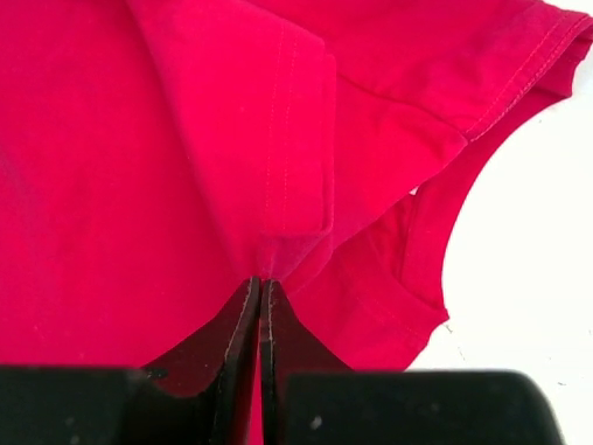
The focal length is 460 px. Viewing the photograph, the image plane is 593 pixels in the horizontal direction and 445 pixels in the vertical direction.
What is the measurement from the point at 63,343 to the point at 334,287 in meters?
0.18

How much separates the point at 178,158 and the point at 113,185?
0.04 meters

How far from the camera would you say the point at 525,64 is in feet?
0.81

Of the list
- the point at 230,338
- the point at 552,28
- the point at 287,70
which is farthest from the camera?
the point at 552,28

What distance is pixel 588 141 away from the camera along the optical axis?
0.891 ft

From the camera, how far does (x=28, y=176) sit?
0.28 m

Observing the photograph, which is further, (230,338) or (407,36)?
(407,36)

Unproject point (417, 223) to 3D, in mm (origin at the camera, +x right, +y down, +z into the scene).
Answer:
(72, 1, 276)

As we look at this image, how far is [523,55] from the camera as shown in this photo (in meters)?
0.25

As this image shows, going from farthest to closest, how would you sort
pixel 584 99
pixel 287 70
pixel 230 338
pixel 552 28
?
pixel 584 99 > pixel 552 28 > pixel 287 70 > pixel 230 338

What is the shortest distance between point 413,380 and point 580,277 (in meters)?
0.30

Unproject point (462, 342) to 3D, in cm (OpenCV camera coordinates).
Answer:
(10.4, 7.5, 28.6)

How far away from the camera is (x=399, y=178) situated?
0.26 metres

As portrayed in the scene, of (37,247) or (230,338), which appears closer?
(230,338)

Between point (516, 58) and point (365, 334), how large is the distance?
0.573 ft

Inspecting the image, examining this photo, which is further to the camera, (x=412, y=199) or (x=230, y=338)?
(x=412, y=199)

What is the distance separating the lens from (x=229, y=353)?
0.284 feet

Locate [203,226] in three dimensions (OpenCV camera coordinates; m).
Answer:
(-0.057, 0.002, 0.278)

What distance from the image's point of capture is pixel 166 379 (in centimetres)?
7.2

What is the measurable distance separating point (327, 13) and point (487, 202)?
0.14 metres

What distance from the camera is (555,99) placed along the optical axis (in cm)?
26.6

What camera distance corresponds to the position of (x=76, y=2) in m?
0.27

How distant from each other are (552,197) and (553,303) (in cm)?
6.5
